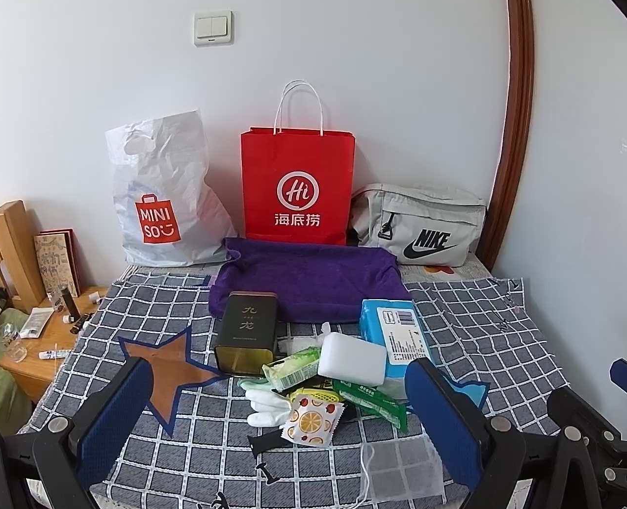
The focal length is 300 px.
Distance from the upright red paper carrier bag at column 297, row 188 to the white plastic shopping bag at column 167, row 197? Approximately 259 millimeters
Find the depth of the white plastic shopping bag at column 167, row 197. Approximately 496 millimeters
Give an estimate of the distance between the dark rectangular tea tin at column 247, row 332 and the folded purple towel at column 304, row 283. Approximately 224 millimeters
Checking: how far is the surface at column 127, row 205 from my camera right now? Approximately 515 millimeters
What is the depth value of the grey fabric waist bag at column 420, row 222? Approximately 661 millimeters
